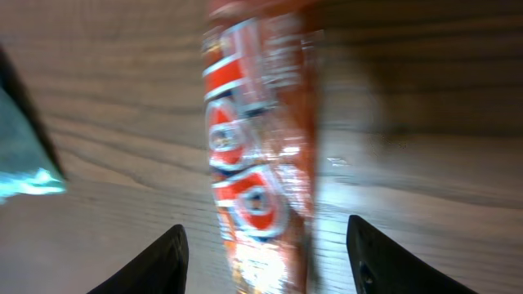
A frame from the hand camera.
Is the teal packet at (29, 175) further left than the gripper is? Return a boolean.
Answer: true
camera view, up or down, to get the fingers pointed at the red snack bar at (258, 48)
Answer: up
